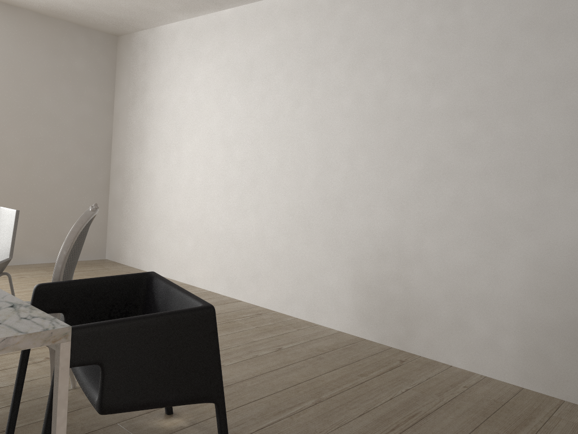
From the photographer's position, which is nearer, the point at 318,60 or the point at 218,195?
the point at 318,60

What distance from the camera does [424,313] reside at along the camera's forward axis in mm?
3005

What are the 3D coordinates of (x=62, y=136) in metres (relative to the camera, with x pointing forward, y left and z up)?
(4.97, 2.24, 0.80)

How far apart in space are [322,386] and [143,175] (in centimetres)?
325

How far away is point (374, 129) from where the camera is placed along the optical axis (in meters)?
3.23

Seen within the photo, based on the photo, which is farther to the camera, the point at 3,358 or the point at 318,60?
the point at 318,60

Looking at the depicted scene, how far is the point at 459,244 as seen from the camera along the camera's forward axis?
9.40 ft

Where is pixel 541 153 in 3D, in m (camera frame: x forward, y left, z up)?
(2.58, -1.30, 0.32)

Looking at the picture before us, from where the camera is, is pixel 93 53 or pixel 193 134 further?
pixel 93 53

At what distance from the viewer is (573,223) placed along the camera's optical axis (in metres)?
2.48

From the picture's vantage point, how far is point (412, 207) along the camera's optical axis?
306cm

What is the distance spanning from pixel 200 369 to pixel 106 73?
4.54m

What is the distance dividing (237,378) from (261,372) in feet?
0.49

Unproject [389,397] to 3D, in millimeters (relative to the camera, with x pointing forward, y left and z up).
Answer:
(2376, -478, -856)

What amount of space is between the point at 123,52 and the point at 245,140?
2.13m

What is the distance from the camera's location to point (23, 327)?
1.19m

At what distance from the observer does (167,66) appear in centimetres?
472

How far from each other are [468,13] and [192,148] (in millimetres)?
2542

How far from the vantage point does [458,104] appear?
113 inches

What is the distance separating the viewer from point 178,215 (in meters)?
4.60

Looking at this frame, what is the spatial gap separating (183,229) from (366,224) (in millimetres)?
1948

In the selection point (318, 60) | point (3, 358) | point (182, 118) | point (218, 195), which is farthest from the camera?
point (182, 118)

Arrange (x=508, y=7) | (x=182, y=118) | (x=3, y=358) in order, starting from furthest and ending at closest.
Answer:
(x=182, y=118), (x=508, y=7), (x=3, y=358)
